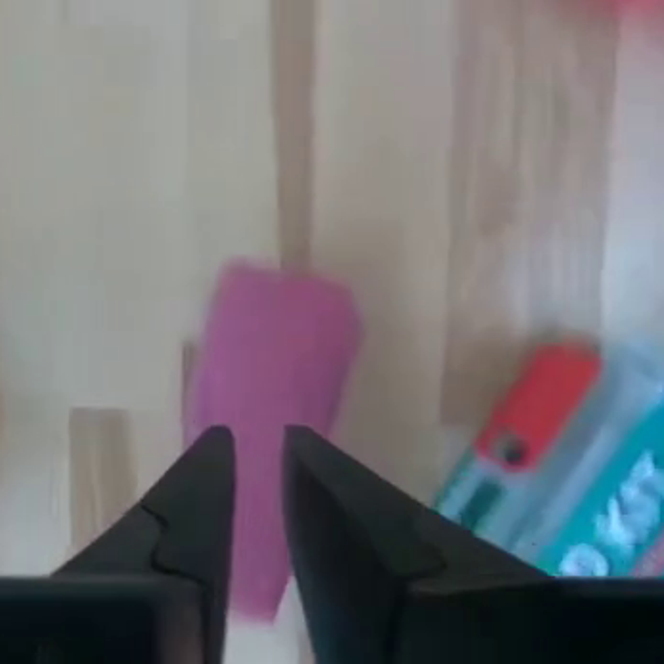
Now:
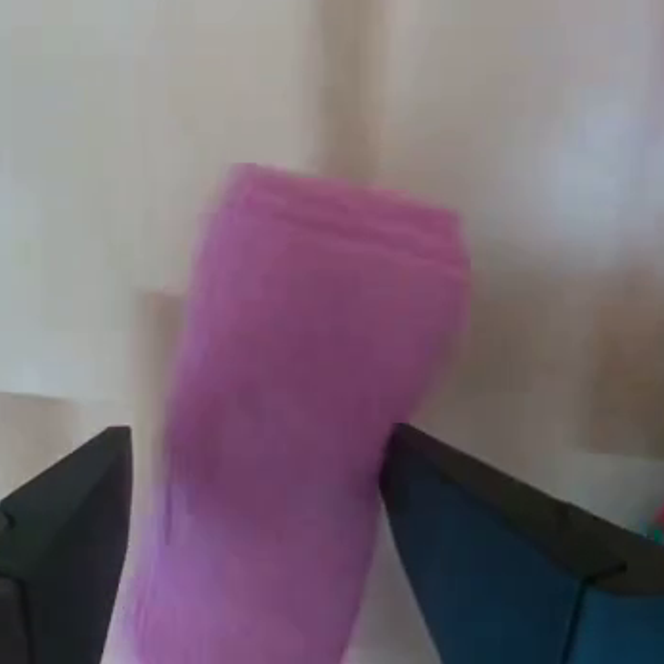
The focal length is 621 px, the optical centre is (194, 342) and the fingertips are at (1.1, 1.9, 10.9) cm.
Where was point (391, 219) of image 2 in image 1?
[316, 293]
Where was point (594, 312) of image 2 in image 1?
[434, 344]
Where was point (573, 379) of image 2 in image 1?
[427, 383]
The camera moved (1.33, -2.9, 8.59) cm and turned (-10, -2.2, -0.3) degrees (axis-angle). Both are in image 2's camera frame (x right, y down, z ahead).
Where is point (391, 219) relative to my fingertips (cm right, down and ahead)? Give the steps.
Match in image 1: (316, 293)
Lens distortion: small
With the camera's turn undone = (316, 293) rotated by (10, 2.2, 0.3) degrees = (346, 181)
Disparity in x = 346 − 391 = -45 px
Pixels from centre = 346 − 194 = 152 px
Depth = (focal length × move right − pixels from centre × move ahead) ÷ disparity = (621 × 1.33 − 152 × 8.59) ÷ (-45) = (825.93 − 1305.68) ÷ (-45) = -479.75 ÷ (-45) = 10.7 cm
Right of the camera = (x − centre x) × depth ÷ focal length = (391 − 194) × 10.7 ÷ 621 = 3.4 cm
Down from the camera = (y − centre y) × depth ÷ focal length = (219 − 342) × 10.7 ÷ 621 = -2.1 cm
Offset = (right, down, depth) − fingertips = (3.4, -2.1, 10.7) − (1.1, 1.9, 10.9) = (2.3, -4.0, -0.2) cm
Between the fingers? no
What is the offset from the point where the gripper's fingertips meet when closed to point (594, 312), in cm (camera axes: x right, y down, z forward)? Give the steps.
Match in image 1: (434, 344)
Lens distortion: small
With the camera's turn undone = (434, 344) rotated by (10, 2.2, 0.3) degrees = (466, 235)
Disparity in x = 466 − 594 = -128 px
Pixels from centre = 466 − 194 = 272 px
Depth = (focal length × move right − pixels from centre × move ahead) ÷ disparity = (621 × 1.33 − 272 × 8.59) ÷ (-128) = (825.93 − 2336.48) ÷ (-128) = -1510.55 ÷ (-128) = 11.8 cm
Right of the camera = (x − centre x) × depth ÷ focal length = (594 − 194) × 11.8 ÷ 621 = 7.6 cm
Down from the camera = (y − centre y) × depth ÷ focal length = (312 − 342) × 11.8 ÷ 621 = -0.6 cm
Offset = (right, down, depth) − fingertips = (7.6, -0.6, 11.8) − (1.1, 1.9, 10.9) = (6.5, -2.5, 0.9) cm
Between the fingers? no
